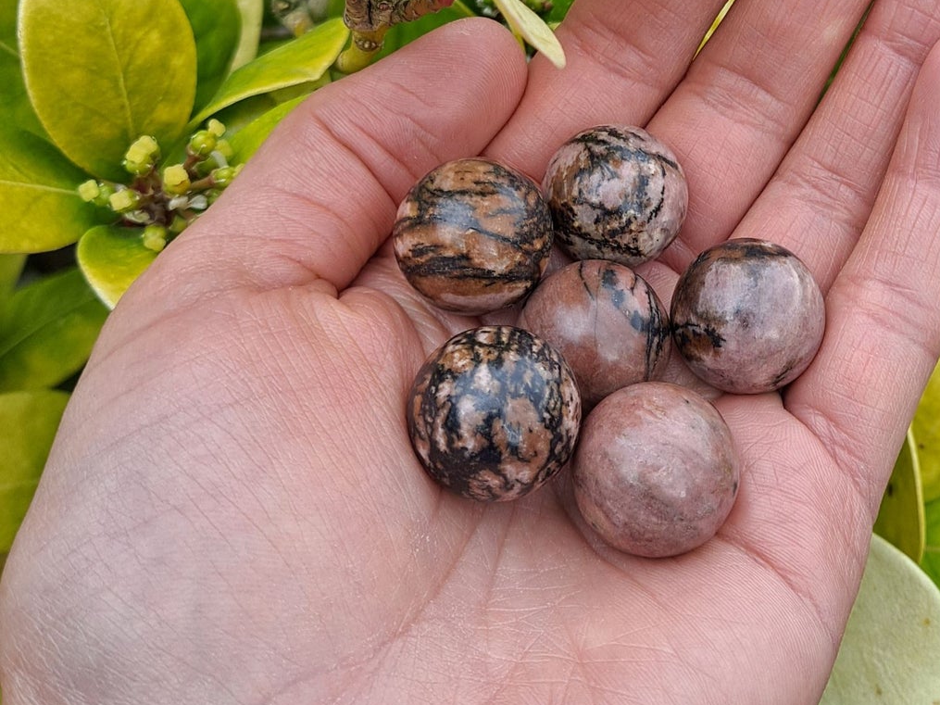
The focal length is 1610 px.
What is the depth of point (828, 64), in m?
0.327
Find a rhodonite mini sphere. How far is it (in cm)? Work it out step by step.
Location: (655, 470)
Opposite edges: (655, 557), (656, 383)
Span in the image = √((656 - 655)² + (557 - 383)²) = 174 px
True span ≈ 2.9 cm
Distance = focal length · true span / span in the image = 1610 · 2.9 / 174 = 26.8 cm
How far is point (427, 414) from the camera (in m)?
0.264
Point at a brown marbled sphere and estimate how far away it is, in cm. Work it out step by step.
Location: (494, 413)
Opposite edges: (438, 482), (549, 345)
Span in the image = √((549 - 438)² + (482 - 345)²) = 176 px
True span ≈ 2.9 cm
Distance = focal length · true span / span in the image = 1610 · 2.9 / 176 = 26.5 cm
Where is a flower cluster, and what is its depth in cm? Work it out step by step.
Location: (166, 184)
Opposite edges: (95, 206), (231, 154)
Span in the image = √((231 - 95)² + (206 - 154)²) = 146 px
True span ≈ 2.5 cm
Distance = focal length · true span / span in the image = 1610 · 2.5 / 146 = 27.6 cm
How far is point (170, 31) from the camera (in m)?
0.270
